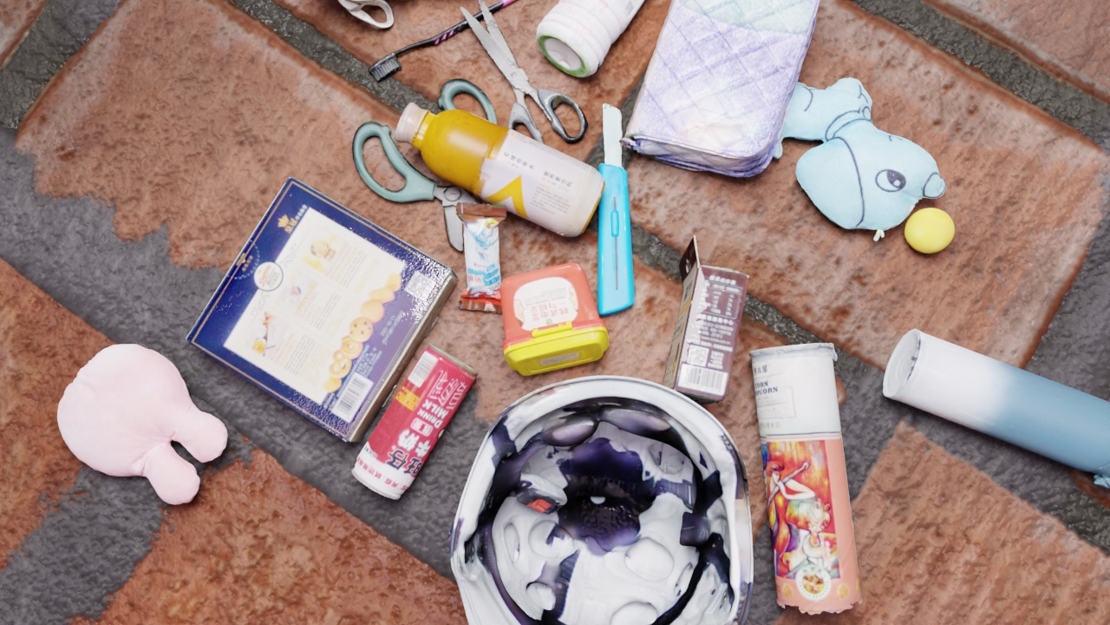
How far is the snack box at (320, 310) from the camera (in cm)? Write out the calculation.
Edge pixels: (375, 224), (269, 394)
Actual size ≈ 18.5 cm
Size in pixels = √((375 - 269)² + (394 - 224)²) = 200 px
Focal length ≈ 800 px
Depth = focal length · actual size / size in pixels = 800 · 18.5 / 200 = 74.0 cm
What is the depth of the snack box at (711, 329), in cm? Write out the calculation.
Edge pixels: (695, 237), (670, 387)
Actual size ≈ 12.9 cm
Size in pixels = √((695 - 670)² + (387 - 237)²) = 152 px
Depth = focal length · actual size / size in pixels = 800 · 12.9 / 152 = 67.9 cm
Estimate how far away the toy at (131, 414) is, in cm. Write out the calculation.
Edge pixels: (77, 372), (214, 460)
Actual size ≈ 14.8 cm
Size in pixels = √((214 - 77)² + (460 - 372)²) = 163 px
Depth = focal length · actual size / size in pixels = 800 · 14.8 / 163 = 72.6 cm
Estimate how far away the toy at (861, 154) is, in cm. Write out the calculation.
Edge pixels: (793, 92), (911, 213)
Actual size ≈ 15.3 cm
Size in pixels = √((911 - 793)² + (213 - 92)²) = 169 px
Depth = focal length · actual size / size in pixels = 800 · 15.3 / 169 = 72.4 cm
